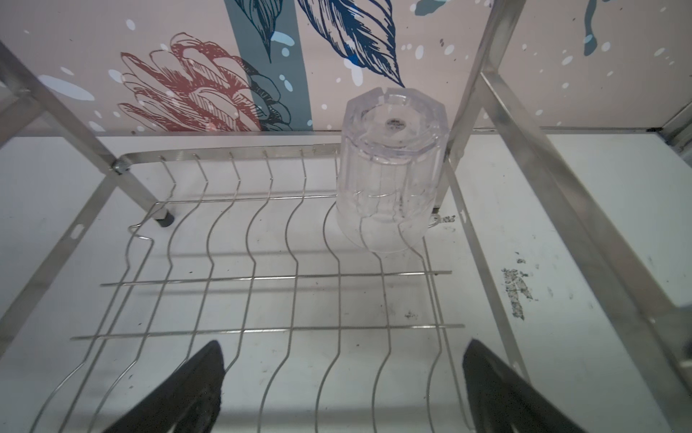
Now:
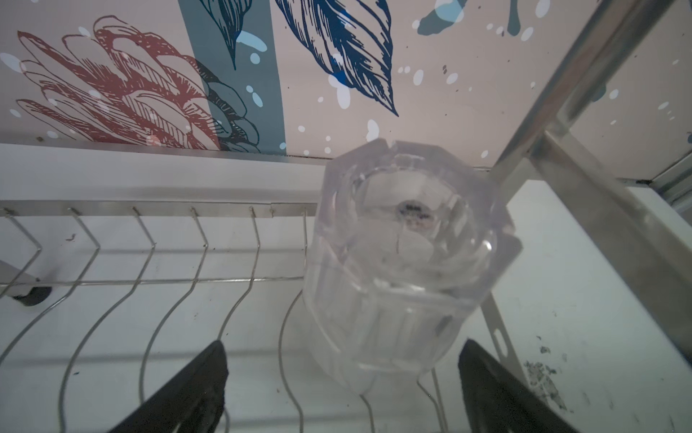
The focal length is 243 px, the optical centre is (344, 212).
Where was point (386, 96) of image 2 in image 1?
[393, 72]
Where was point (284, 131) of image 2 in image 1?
[311, 109]
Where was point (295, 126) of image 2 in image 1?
[319, 104]
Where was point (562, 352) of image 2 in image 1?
[536, 262]
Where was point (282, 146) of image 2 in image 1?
[309, 123]
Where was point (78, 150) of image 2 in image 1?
[162, 137]
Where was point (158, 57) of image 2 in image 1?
[214, 60]
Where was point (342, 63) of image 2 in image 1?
[354, 47]
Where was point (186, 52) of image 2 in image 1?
[234, 53]
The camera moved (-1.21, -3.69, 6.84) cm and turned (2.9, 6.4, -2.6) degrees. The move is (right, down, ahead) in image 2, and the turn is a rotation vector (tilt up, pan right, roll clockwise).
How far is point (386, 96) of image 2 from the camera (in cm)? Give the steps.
Same point in image 1: (393, 72)
Lens distortion: small, but non-square pixels can throw off triangulation
Depth: about 28.6 cm
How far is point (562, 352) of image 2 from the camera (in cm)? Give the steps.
Same point in image 1: (536, 262)
Lens distortion: small, but non-square pixels can throw off triangulation
Depth: about 19.7 cm
